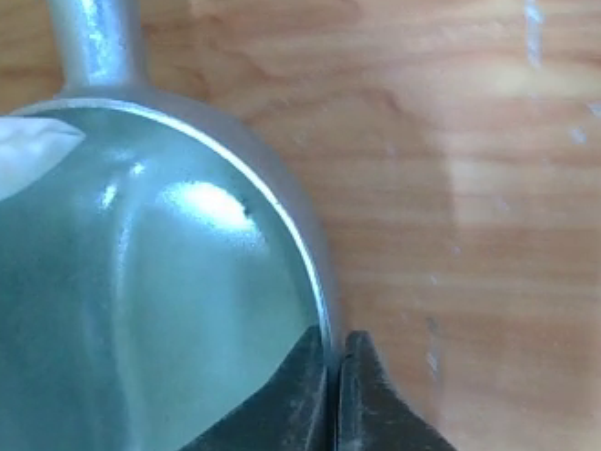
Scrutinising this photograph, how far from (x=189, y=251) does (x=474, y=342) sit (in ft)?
0.21

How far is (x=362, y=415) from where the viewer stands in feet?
0.31

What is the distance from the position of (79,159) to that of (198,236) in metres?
0.03

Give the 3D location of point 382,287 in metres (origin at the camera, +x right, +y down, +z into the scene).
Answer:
(0.018, 0.014, 0.154)

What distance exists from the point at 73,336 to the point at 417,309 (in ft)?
0.25

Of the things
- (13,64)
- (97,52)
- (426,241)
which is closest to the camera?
(97,52)

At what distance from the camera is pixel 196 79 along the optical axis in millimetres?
158

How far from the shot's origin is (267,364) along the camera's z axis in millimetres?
159

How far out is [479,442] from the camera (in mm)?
154

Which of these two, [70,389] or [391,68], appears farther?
[70,389]

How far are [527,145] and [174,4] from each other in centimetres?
8.0

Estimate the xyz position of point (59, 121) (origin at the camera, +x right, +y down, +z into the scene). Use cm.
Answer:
(-4.3, -1.9, 13.4)

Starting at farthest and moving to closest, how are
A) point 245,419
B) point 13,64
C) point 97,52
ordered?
point 13,64 > point 97,52 > point 245,419

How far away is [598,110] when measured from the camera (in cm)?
12.9

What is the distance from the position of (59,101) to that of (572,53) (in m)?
0.09

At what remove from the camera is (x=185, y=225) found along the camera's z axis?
0.16 meters

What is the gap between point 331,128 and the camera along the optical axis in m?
0.15

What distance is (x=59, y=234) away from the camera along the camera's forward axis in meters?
0.15

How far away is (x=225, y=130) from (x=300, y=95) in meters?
0.03

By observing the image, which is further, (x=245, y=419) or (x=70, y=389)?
(x=70, y=389)

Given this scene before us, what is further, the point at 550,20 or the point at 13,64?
the point at 13,64

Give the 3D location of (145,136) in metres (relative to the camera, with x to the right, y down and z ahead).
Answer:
(-0.030, -0.017, 0.142)

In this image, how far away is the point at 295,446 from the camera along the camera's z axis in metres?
0.09
